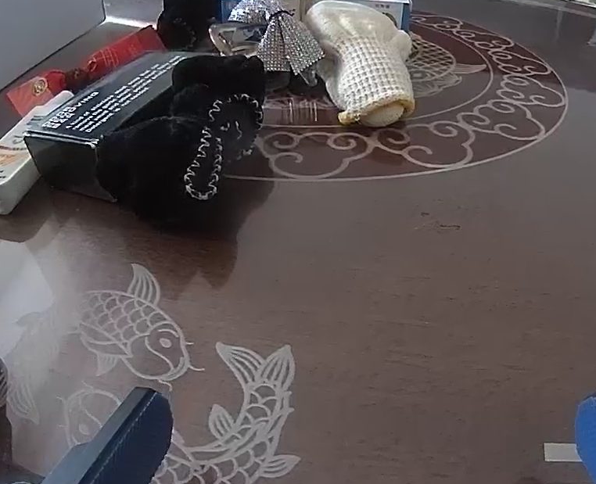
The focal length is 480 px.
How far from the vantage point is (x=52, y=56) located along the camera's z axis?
404 millimetres

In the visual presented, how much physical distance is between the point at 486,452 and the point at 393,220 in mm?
102

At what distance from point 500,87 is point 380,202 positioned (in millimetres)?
160

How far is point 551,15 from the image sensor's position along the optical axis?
45.8 cm

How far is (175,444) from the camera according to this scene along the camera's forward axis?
12.7 cm

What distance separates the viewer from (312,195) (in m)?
0.209

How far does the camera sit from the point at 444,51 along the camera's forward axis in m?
0.342

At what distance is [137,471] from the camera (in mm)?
93

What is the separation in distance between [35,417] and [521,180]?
226mm

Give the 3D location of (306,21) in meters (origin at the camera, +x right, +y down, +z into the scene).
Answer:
(0.002, -0.134, 0.273)

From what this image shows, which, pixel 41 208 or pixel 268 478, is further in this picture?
pixel 41 208

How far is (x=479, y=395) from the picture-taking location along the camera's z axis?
0.434 ft

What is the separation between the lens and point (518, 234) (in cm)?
18.4

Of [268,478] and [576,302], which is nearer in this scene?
[268,478]

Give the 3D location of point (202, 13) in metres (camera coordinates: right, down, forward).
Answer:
(-0.080, -0.179, 0.346)

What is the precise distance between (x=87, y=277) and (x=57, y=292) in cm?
1.4

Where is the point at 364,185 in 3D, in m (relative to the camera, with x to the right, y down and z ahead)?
(0.030, -0.025, 0.213)

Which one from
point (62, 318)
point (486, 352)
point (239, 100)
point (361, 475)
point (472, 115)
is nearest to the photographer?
point (361, 475)

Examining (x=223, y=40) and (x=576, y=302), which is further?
(x=223, y=40)

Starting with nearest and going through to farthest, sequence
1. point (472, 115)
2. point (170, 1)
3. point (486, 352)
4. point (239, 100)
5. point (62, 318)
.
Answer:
point (486, 352) → point (62, 318) → point (239, 100) → point (472, 115) → point (170, 1)

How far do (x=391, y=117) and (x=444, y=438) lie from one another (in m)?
0.168

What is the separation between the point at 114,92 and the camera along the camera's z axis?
228mm

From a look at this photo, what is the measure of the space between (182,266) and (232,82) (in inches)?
3.67
